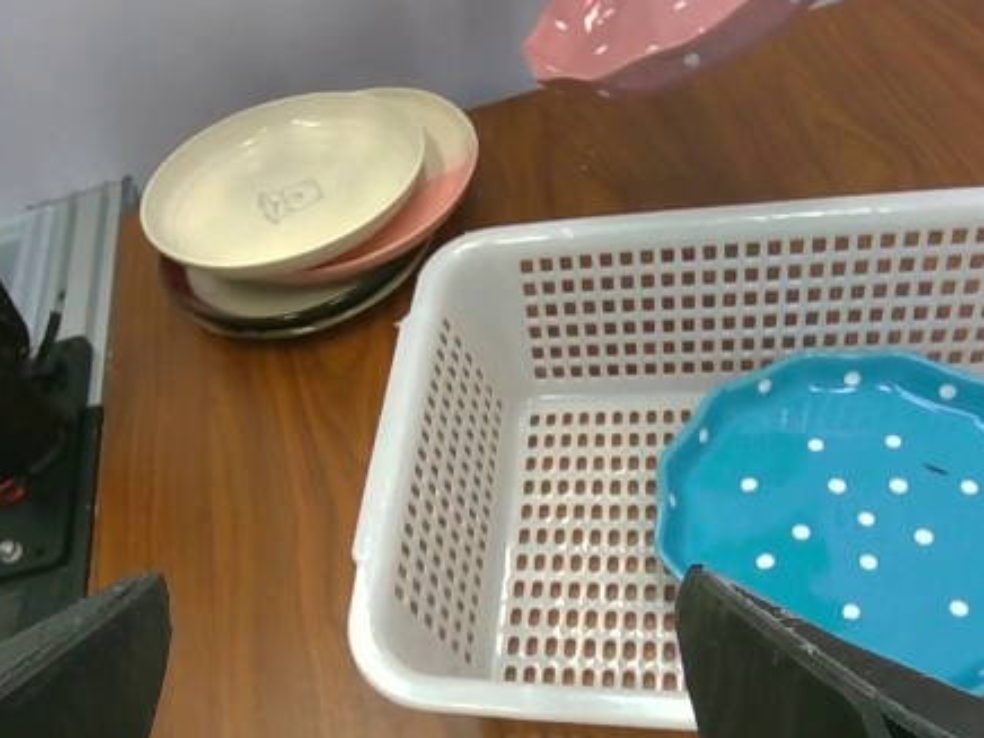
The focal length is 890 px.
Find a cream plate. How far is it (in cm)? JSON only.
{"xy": [278, 188], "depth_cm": 62.3}
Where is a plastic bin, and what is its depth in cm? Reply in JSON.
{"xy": [563, 344], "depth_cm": 50.2}
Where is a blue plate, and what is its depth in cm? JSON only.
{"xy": [885, 493], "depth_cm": 43.4}
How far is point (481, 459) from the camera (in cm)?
47.7
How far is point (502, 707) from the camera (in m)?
0.323
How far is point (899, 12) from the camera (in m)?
0.670
